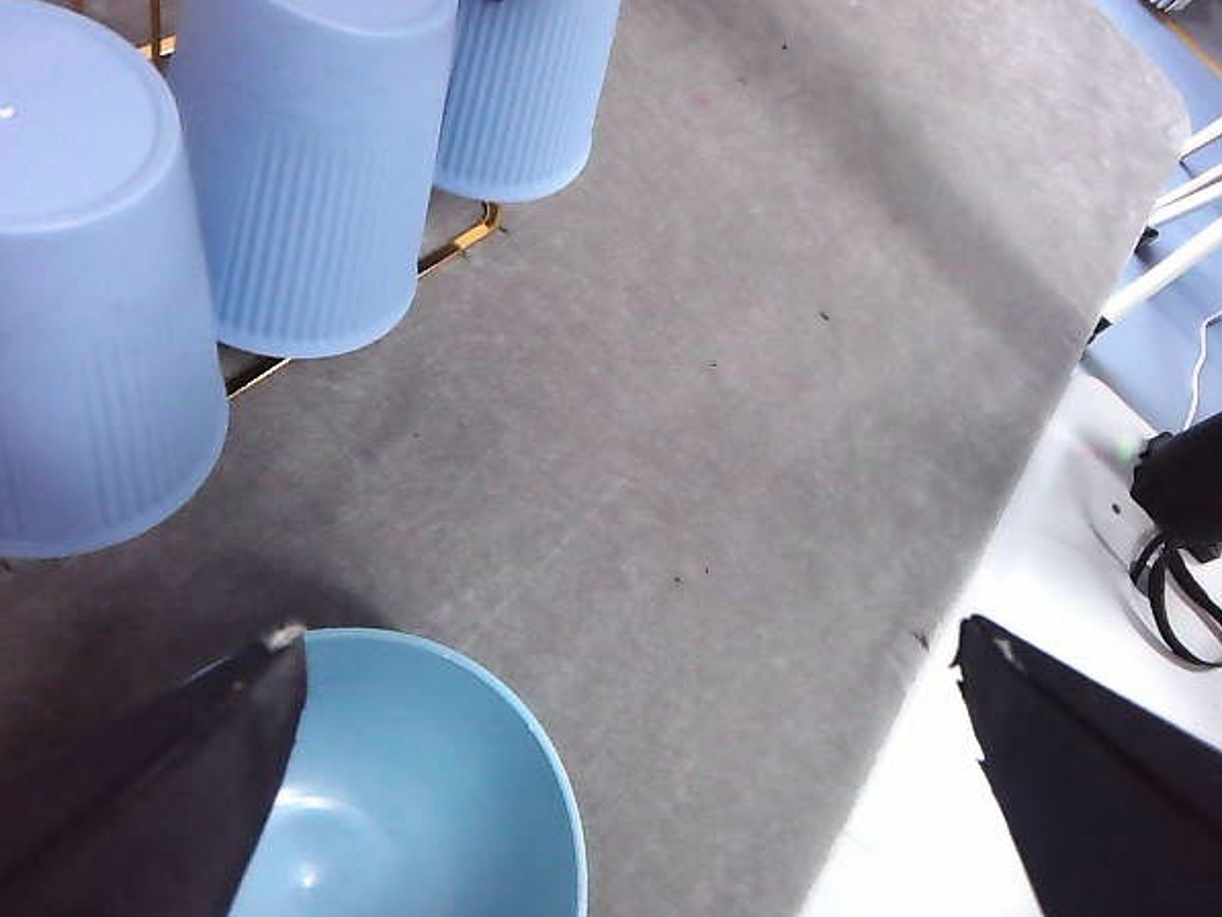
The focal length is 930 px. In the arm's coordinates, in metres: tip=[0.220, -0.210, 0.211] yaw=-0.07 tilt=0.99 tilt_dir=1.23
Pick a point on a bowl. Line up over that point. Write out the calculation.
Bowl: pixel (406, 793)
Spot straight below the gripper: (401, 852)
Gap right in the image ≈ -0.002 m
Gap up in the image ≈ 0.014 m
Image right, in the arm's axes = (cos(yaw), sin(yaw)) = (cos(-0.07), sin(-0.07)) = (0.998, -0.070)
Image up, in the arm's axes = (-sin(yaw), cos(yaw)) = (0.070, 0.998)
Move = gap right * image right + gap up * image up = -0.002 * (0.998, -0.070) + 0.014 * (0.070, 0.998) = (-0.001, 0.014) m
Target = tip + move = (0.220, -0.210) + (-0.001, 0.014) = (0.219, -0.196) m
Length of the move = sqrt((-0.001)^2 + 0.014^2) = 0.014 m
Lined up to begin with (within 0.02 m)? 0.014 < 0.02, so yes
